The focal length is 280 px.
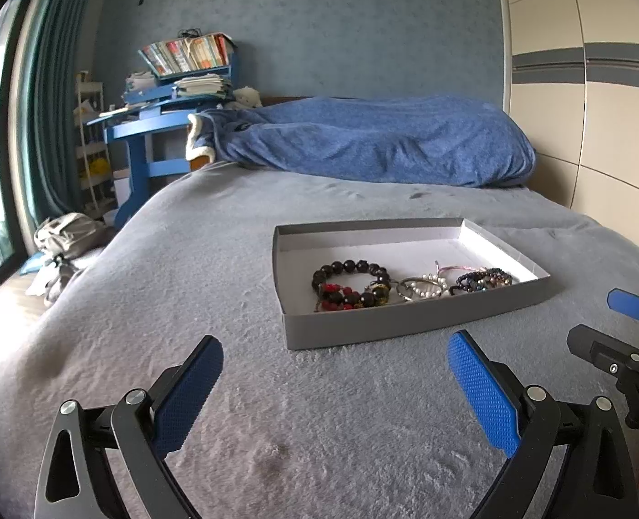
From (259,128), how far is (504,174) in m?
0.942

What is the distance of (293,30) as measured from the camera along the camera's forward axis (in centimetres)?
131.9

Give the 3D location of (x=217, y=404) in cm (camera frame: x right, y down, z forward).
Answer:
(-6.9, 9.6, 16.0)

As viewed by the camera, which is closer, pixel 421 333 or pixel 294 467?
pixel 294 467

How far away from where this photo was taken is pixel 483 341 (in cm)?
20.8

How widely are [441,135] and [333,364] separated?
106.6 cm

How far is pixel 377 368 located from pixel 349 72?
1.791 metres

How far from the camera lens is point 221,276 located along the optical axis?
308 mm

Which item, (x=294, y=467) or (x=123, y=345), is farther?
(x=123, y=345)

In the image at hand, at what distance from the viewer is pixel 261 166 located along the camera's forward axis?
0.955m

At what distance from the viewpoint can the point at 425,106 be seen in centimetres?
106.8

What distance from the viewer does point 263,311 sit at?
0.833 ft

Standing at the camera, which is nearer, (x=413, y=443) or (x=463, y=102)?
(x=413, y=443)

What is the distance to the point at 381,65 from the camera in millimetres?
1444

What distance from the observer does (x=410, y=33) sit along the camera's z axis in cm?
132.5

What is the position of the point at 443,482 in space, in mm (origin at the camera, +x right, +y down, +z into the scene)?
(66, 123, 106)

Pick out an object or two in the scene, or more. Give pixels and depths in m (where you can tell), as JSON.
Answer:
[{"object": "dark multicolour bead bracelet", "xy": [484, 277]}, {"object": "rumpled blue blanket", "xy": [373, 139], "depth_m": 0.941}, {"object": "black bead bracelet", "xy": [350, 269]}, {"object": "wardrobe", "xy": [610, 118]}, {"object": "bag", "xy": [67, 235]}, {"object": "shallow grey tray", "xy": [409, 322], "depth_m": 0.213}]

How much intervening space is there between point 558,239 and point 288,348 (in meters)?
0.599
